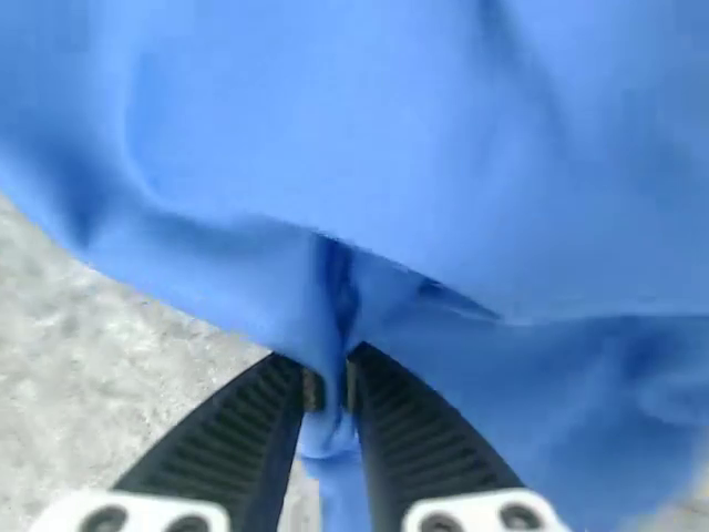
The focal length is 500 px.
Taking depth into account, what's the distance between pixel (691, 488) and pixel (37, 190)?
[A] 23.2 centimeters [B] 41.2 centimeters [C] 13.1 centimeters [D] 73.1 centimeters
A
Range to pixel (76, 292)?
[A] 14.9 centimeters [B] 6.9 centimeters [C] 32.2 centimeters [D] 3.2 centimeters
A
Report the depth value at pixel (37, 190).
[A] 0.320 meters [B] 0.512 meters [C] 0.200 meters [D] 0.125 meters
D
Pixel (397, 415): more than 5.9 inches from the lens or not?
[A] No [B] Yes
A
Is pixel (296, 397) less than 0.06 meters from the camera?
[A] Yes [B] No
B
